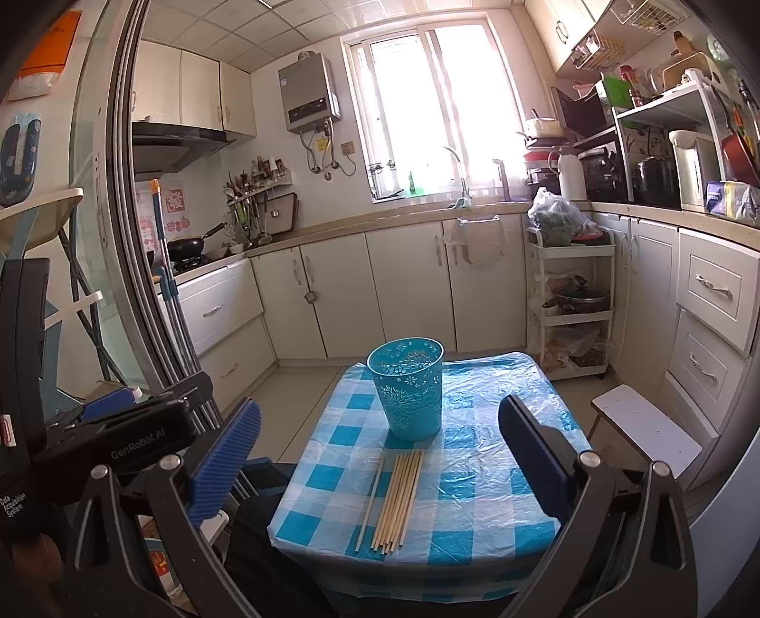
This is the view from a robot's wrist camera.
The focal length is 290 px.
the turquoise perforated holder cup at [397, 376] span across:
11.2 cm.
